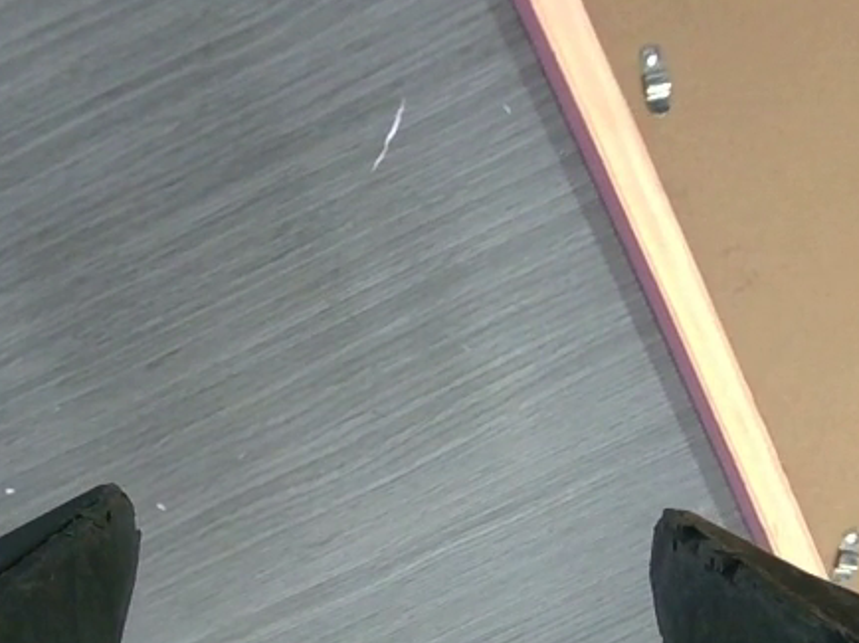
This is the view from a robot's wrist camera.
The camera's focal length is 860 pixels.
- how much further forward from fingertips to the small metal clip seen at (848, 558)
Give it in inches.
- 3.7 in
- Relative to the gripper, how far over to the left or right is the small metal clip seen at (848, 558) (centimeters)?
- right: 18.0 cm
